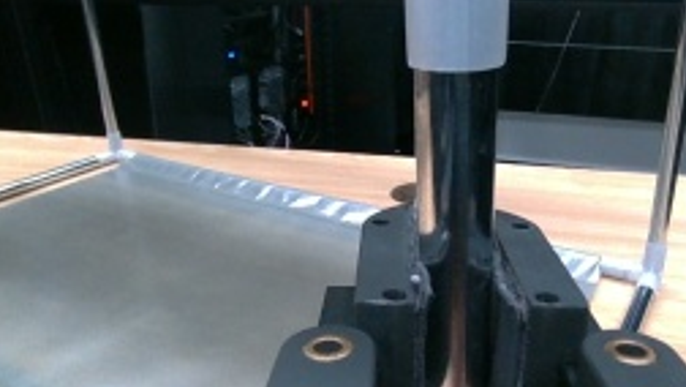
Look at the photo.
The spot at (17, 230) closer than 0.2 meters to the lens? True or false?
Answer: False.
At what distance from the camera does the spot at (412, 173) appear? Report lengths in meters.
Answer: 0.517 meters.
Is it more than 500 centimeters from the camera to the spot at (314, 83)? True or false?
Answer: False.
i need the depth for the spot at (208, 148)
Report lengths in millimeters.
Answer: 611 millimeters.
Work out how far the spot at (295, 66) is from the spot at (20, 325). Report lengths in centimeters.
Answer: 184.3 centimeters.
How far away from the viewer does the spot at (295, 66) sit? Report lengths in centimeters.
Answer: 210.1 centimeters.
